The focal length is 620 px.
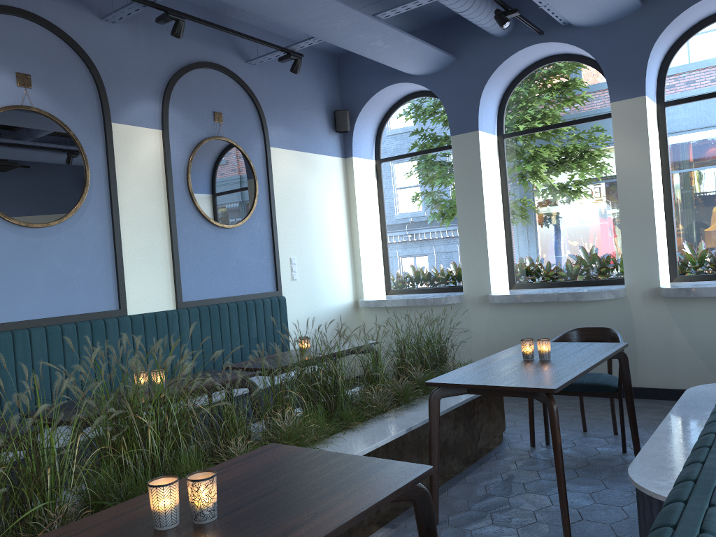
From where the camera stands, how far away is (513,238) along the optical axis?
6.73m

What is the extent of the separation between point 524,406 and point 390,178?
10.7ft

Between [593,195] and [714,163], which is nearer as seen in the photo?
[714,163]

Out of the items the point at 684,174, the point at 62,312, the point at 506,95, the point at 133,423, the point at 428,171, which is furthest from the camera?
the point at 428,171

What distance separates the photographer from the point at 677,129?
574 centimetres

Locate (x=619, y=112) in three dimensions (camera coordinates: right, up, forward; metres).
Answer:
(2.35, 1.40, 5.57)

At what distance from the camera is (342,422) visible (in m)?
3.53

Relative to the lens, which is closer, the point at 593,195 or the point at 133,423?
the point at 133,423

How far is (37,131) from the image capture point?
4.41 m

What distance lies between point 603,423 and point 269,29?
490 centimetres

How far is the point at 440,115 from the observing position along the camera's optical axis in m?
7.17

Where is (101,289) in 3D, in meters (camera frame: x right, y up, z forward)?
(-1.96, -0.16, 4.74)

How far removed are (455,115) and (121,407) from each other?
193 inches

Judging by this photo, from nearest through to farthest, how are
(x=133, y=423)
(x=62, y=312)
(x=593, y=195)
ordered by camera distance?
(x=133, y=423) → (x=62, y=312) → (x=593, y=195)

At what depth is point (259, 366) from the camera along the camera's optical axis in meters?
4.32

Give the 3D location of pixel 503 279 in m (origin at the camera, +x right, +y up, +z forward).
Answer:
(1.55, -0.12, 6.64)

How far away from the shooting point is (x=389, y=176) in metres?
7.62

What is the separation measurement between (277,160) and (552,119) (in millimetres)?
2876

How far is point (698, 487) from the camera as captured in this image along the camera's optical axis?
44.0 inches

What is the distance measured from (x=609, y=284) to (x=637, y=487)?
13.2 ft

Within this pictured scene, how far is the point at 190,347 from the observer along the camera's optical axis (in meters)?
5.29

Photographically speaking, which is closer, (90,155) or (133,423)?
(133,423)

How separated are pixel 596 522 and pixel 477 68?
4.62m
